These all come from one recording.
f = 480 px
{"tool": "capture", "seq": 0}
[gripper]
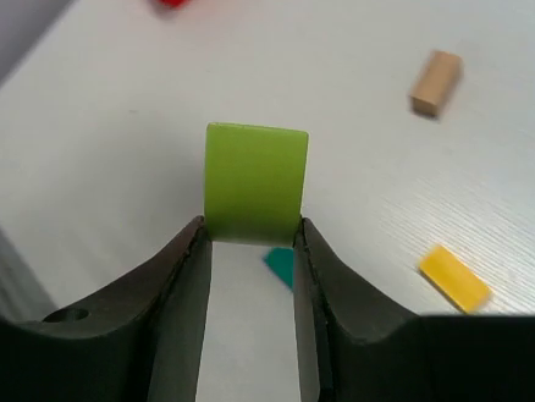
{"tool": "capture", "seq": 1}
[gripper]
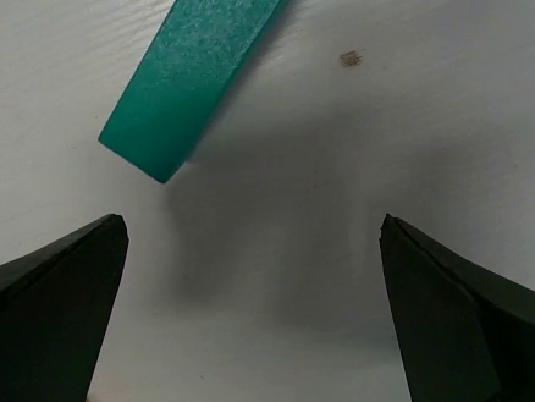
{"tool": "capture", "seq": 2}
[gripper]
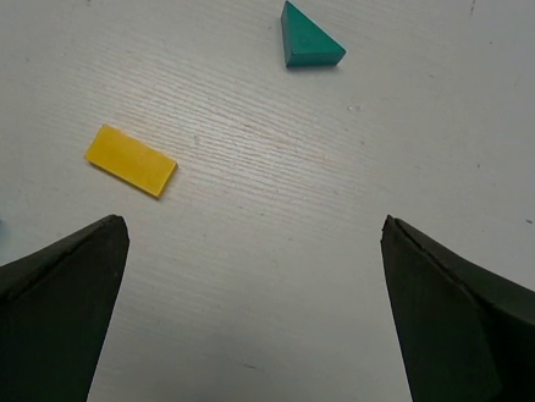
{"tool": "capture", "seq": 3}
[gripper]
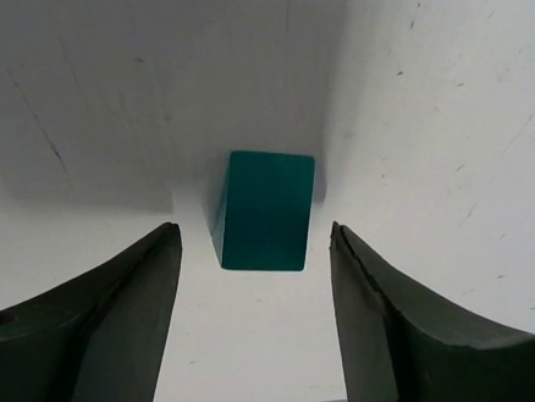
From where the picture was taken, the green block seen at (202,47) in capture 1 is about 13.4 centimetres away.
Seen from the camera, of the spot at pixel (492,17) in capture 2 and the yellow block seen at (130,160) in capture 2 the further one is the spot at pixel (492,17) in capture 2.
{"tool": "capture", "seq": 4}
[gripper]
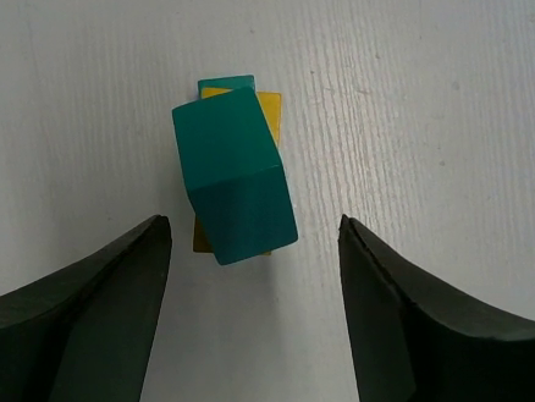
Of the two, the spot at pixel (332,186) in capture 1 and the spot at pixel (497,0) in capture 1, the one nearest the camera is the spot at pixel (497,0) in capture 1.
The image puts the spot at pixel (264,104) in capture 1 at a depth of 16.0 centimetres.
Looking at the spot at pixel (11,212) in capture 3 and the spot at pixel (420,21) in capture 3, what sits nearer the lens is the spot at pixel (420,21) in capture 3.
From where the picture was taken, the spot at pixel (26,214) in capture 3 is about 15.4 centimetres away.
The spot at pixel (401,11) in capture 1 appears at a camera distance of 14.5 centimetres.
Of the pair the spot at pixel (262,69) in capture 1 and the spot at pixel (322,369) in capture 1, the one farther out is the spot at pixel (322,369) in capture 1.
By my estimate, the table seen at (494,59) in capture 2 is 32.8 centimetres from the camera.
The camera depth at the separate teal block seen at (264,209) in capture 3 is 14.1 centimetres.
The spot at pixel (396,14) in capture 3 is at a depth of 10.1 centimetres.
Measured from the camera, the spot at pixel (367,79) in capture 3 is 11.7 centimetres away.
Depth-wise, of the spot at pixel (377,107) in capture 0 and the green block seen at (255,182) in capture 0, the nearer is the green block seen at (255,182) in capture 0.
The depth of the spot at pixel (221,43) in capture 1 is 13.3 centimetres.
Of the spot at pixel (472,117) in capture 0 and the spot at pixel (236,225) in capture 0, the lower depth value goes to the spot at pixel (236,225) in capture 0.
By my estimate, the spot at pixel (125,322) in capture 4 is 10.8 centimetres from the camera.
